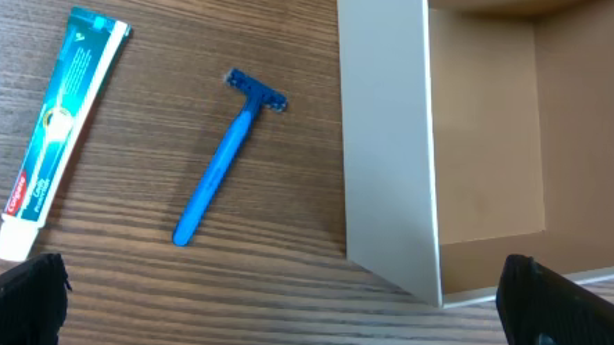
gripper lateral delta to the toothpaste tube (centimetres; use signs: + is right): -10.8
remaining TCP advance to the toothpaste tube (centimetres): 18.4
